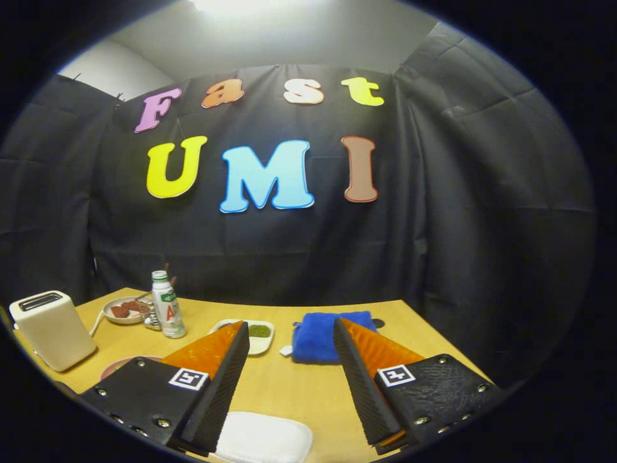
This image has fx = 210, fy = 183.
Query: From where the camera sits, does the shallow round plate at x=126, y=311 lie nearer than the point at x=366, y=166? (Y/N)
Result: Y
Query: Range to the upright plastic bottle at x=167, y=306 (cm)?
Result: 36.6
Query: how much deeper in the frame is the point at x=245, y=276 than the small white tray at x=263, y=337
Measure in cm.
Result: 35.7
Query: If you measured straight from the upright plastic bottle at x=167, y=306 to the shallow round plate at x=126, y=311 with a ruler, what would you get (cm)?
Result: 26.9
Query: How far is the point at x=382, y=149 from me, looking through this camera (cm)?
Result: 79.4
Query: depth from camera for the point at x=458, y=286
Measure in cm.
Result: 54.6
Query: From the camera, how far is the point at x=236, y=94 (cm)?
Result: 80.1
